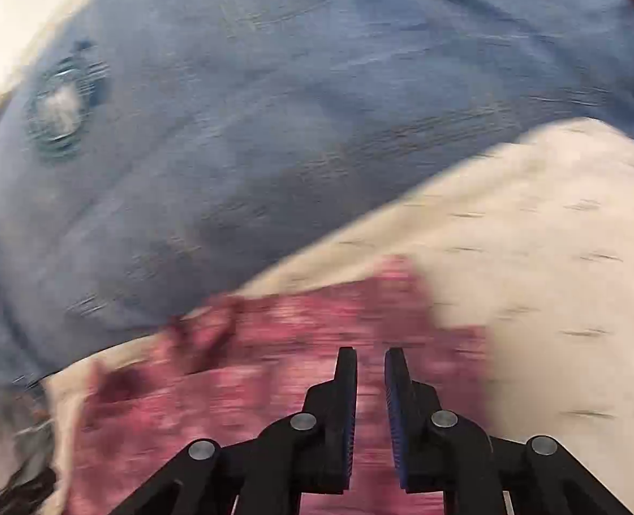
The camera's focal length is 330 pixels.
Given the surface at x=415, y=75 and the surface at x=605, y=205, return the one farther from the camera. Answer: In terms of distance to the camera, between the surface at x=415, y=75 and the surface at x=605, y=205 the larger belongs to the surface at x=415, y=75.
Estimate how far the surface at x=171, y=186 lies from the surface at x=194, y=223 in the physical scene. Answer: Straight-line distance, the surface at x=194, y=223 to the surface at x=171, y=186: 43 millimetres.
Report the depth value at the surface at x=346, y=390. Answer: Relative to the camera, the surface at x=346, y=390 sits at a depth of 93 millimetres.
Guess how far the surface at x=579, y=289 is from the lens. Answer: The estimated depth of the surface at x=579, y=289 from the camera is 158 millimetres.
